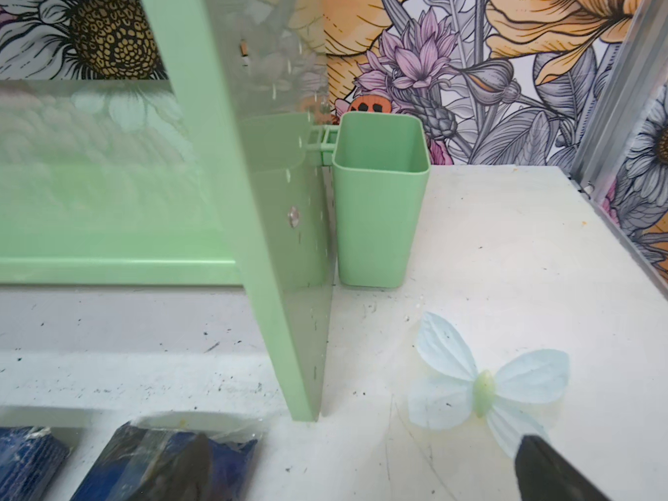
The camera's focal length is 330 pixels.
Query: Does the point at (x=16, y=415) appear deeper in the image than the point at (x=40, y=333)?
A. Yes
B. No
Result: B.
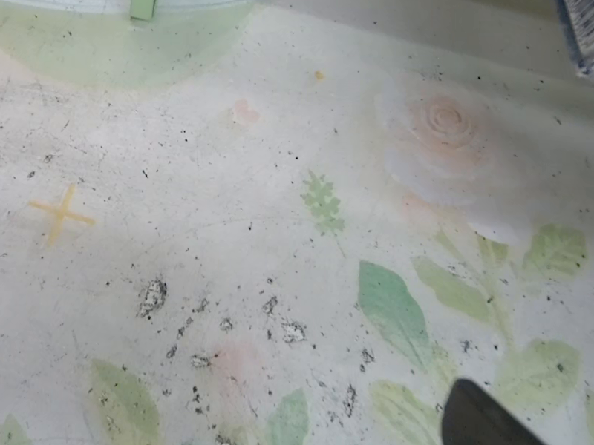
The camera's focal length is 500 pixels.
Query: Does the point at (x=92, y=241) appear deeper in the image than the point at (x=363, y=278)?
A. No
B. Yes
Result: A.
